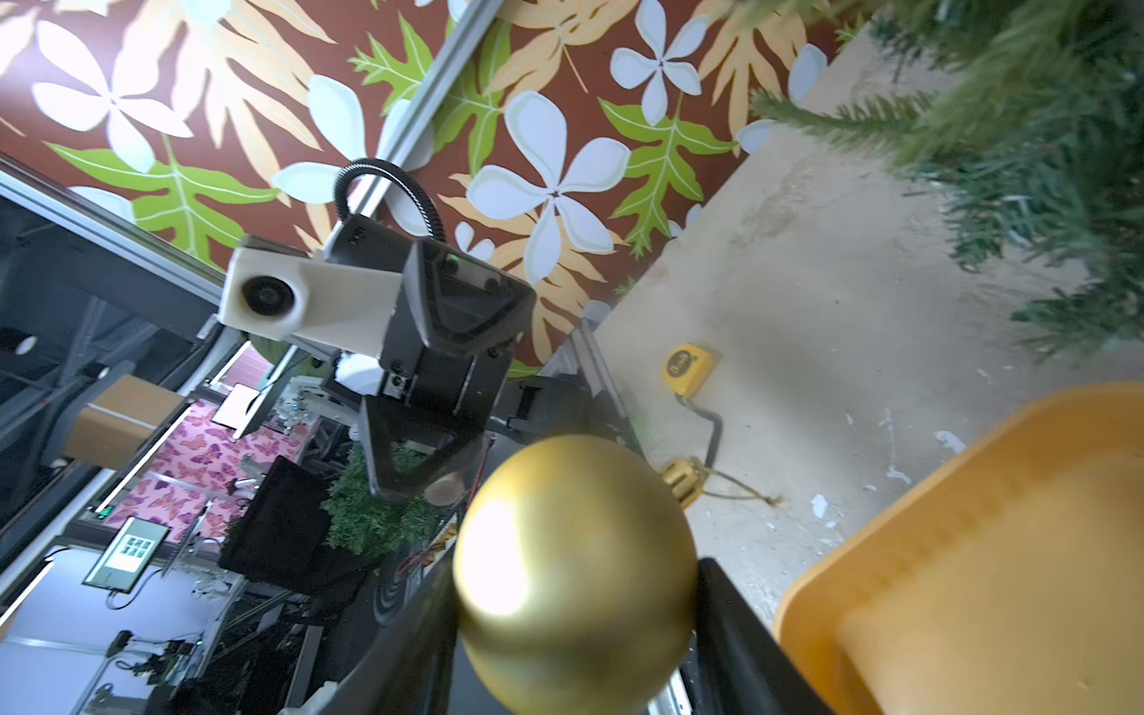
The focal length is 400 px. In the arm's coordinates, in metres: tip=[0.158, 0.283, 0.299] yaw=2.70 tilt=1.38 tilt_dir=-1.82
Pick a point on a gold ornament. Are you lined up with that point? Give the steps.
Gold ornament: at (574, 564)
Going straight down, the gripper lands at: (572, 585)
Gap right in the image ≈ 0.015 m
Gap up in the image ≈ -0.004 m
Image right, in the arm's axes = (cos(yaw), sin(yaw)) = (cos(2.70), sin(2.70)) = (-0.904, 0.427)
Image up, in the arm's axes = (-sin(yaw), cos(yaw)) = (-0.427, -0.904)
Move = gap right · image right + gap up · image up = 0.015 · (-0.904, 0.427) + (-0.004) · (-0.427, -0.904) = (-0.012, 0.010) m
Goal = tip + move = (0.158, 0.283) + (-0.012, 0.010) = (0.146, 0.293) m
Length of the move = √((-0.012)² + 0.010²) = 0.016 m
Lined up (within 0.02 m)? 0.016 < 0.02, so yes
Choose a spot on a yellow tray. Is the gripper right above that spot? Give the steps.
Yellow tray: at (975, 606)
Going straight down, the gripper lands at: (572, 585)
Gap right in the image ≈ 0.050 m
Gap up in the image ≈ 0.048 m (measured in the arm's xy plane; from this camera angle, the point appears below the landing spot)
Image right, in the arm's axes = (cos(yaw), sin(yaw)) = (cos(2.70), sin(2.70)) = (-0.904, 0.427)
Image up, in the arm's axes = (-sin(yaw), cos(yaw)) = (-0.427, -0.904)
Move = gap right · image right + gap up · image up = 0.050 · (-0.904, 0.427) + 0.048 · (-0.427, -0.904) = (-0.066, -0.022) m
Goal = tip + move = (0.158, 0.283) + (-0.066, -0.022) = (0.092, 0.261) m
Length of the move = √((-0.066)² + (-0.022)²) = 0.070 m
Lined up (within 0.02 m)? 0.070 ≥ 0.02, so no
